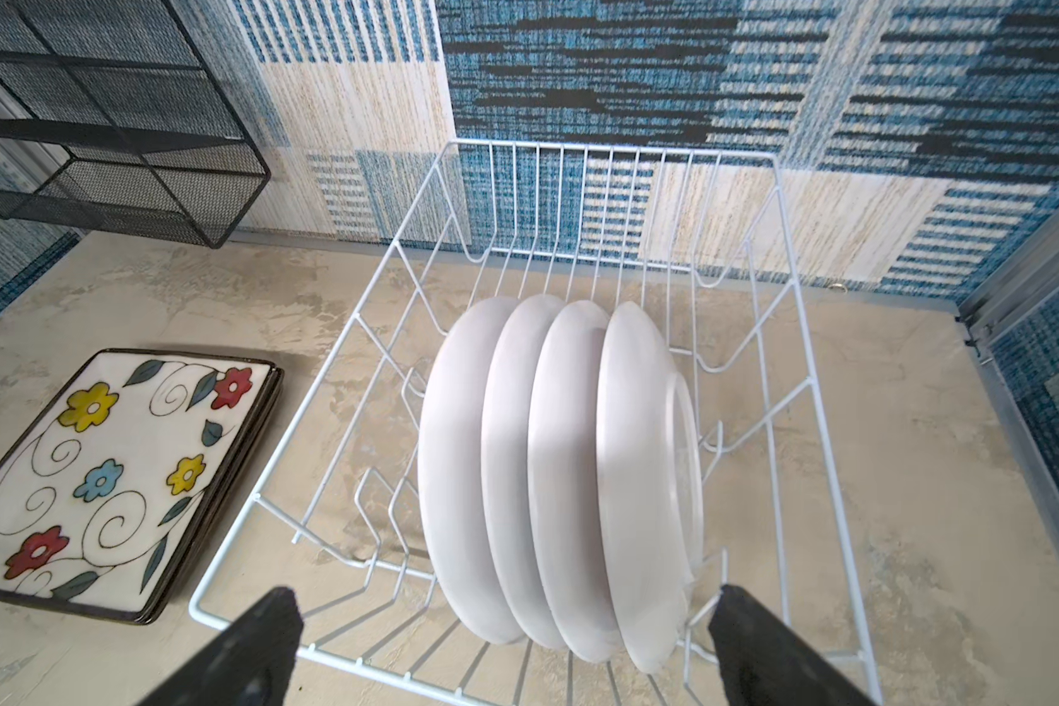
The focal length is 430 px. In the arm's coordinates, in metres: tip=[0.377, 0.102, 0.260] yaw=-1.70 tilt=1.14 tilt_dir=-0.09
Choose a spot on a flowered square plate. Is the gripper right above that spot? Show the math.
Flowered square plate: at (78, 530)
Where the gripper would land: (540, 699)
Offset right in the image: about -0.372 m
Offset up in the image: about 0.102 m
Image right, in the arm's axes = (cos(yaw), sin(yaw)) = (cos(-1.70), sin(-1.70)) = (-0.129, -0.992)
Image up, in the arm's axes = (-sin(yaw), cos(yaw)) = (0.992, -0.129)
Move = offset right * image right + offset up * image up = -0.372 * (-0.129, -0.992) + 0.102 * (0.992, -0.129) = (0.149, 0.356) m
Goal = tip + move = (0.377, 0.102) + (0.149, 0.356) = (0.526, 0.458) m
Length of the move = sqrt(0.149^2 + 0.356^2) = 0.386 m
Lined up (within 0.02 m)? 0.386 >= 0.02, so no
